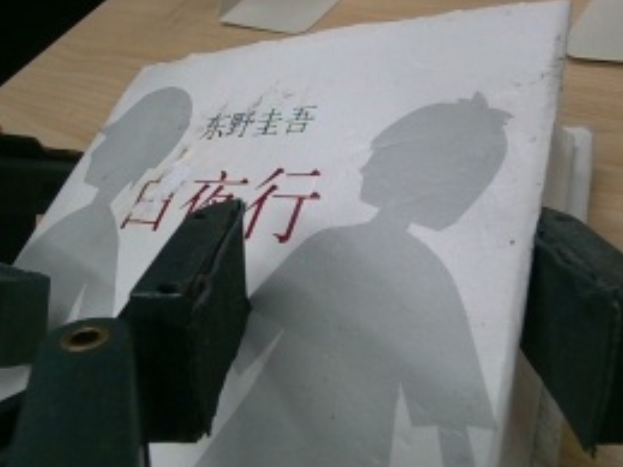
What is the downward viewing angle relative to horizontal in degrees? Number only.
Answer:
44
